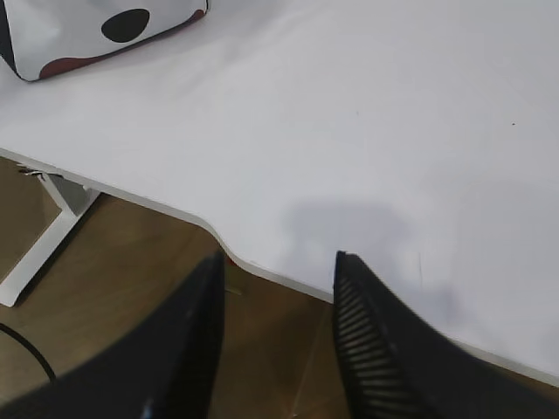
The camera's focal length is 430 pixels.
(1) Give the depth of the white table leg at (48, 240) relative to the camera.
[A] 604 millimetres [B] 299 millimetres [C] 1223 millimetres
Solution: C
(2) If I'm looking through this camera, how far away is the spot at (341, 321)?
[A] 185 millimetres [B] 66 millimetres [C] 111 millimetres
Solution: C
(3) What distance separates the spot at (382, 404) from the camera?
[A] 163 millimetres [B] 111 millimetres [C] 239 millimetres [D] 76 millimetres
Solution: D
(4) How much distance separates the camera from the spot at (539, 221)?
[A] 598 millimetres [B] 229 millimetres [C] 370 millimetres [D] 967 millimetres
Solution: C
